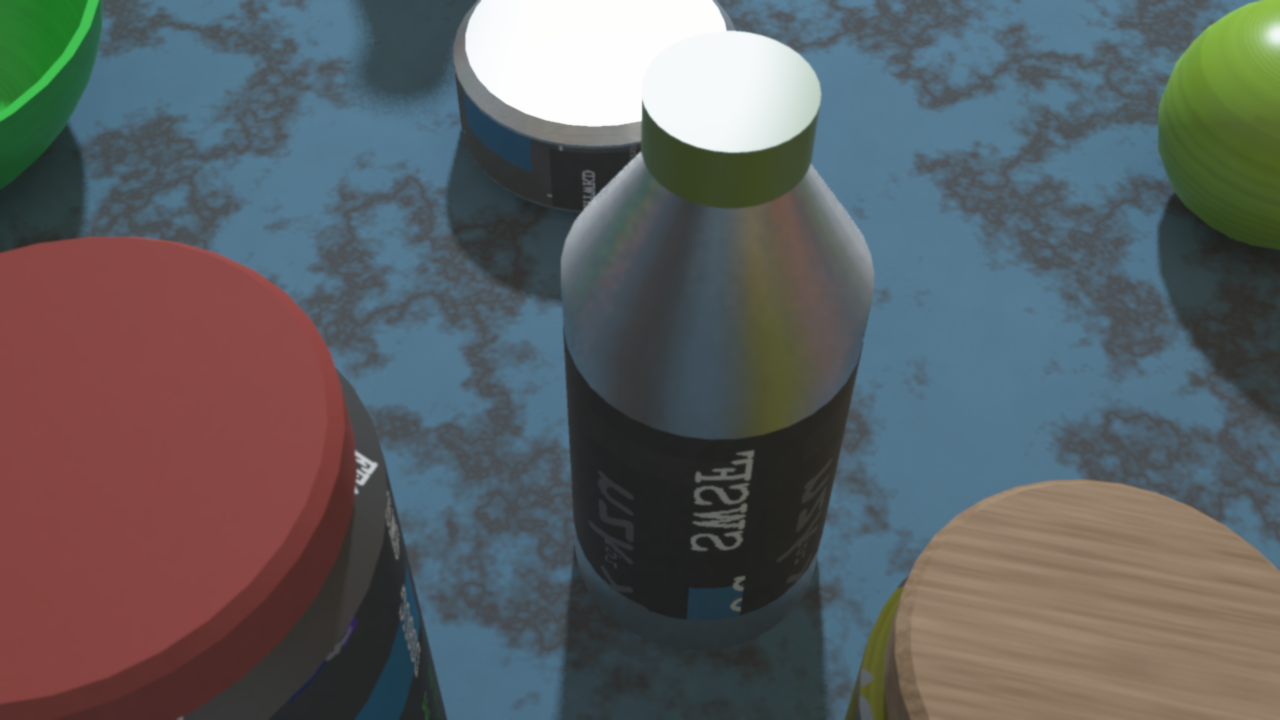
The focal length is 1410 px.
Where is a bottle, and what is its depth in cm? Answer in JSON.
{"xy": [711, 349], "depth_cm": 24.9}
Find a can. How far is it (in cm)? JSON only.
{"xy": [563, 87], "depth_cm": 40.1}
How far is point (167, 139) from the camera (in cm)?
43.7
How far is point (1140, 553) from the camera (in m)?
0.214
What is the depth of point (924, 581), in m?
0.211
